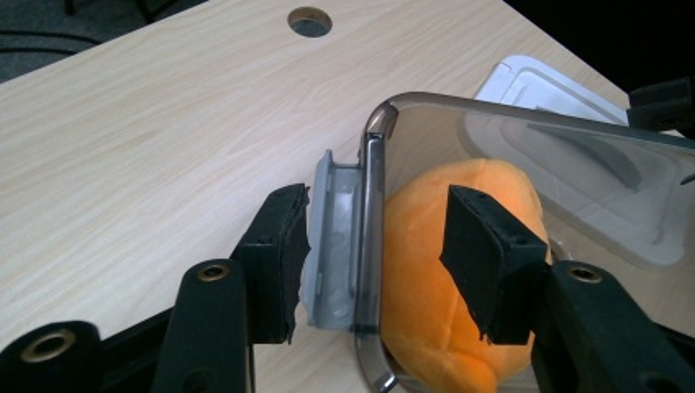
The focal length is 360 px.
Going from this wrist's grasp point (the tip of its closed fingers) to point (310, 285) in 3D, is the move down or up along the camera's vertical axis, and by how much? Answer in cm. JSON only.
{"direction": "down", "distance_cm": 3.3}

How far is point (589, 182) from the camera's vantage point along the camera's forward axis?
35.2cm

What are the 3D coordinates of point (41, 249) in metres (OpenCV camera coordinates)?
(-0.219, 0.038, 0.252)

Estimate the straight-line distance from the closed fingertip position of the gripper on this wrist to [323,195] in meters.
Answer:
0.070

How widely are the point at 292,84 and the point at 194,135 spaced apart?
0.352 feet

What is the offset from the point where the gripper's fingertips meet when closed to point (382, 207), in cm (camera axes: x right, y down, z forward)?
(0.7, -0.3, 5.2)

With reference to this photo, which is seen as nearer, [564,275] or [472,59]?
[564,275]

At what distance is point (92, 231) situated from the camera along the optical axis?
26.3 cm

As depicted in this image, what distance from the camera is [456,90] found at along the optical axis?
387 millimetres

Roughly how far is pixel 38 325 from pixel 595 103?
21.56 inches

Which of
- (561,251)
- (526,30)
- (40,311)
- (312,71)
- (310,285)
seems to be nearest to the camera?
(310,285)

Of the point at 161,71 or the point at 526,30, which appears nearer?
the point at 161,71

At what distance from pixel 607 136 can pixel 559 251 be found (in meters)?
0.135

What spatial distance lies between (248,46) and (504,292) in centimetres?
36.6

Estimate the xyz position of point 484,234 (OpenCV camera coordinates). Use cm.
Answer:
(3.2, 0.9, 8.2)

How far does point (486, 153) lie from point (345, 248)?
12.4cm

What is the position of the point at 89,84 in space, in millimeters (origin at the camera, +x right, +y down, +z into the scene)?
(-232, -101, 317)

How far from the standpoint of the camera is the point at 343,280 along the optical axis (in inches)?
6.75

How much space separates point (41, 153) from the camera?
28.3cm

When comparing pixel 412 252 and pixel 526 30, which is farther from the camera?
pixel 526 30

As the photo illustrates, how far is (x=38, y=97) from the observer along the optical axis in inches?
11.94

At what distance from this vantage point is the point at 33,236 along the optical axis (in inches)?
10.04

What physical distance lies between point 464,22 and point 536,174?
22.0 cm

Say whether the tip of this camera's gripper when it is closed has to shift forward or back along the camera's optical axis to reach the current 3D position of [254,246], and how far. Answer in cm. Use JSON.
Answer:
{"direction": "back", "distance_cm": 3.8}

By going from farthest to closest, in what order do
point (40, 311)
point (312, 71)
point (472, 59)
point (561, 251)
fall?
point (472, 59), point (312, 71), point (561, 251), point (40, 311)

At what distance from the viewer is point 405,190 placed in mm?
206

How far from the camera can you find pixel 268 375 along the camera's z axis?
0.792 ft
